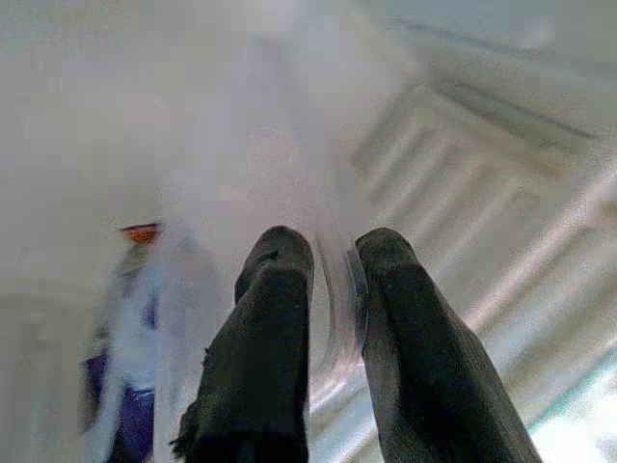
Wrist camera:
Between the spot at pixel x=350, y=309 and the spot at pixel x=414, y=82, the nearer to the camera turns out to be the spot at pixel x=350, y=309.
Seen from the camera, the spot at pixel x=450, y=256 lies at a depth of 0.276m.
From the lens, the spot at pixel x=447, y=128 is about 0.306m away.
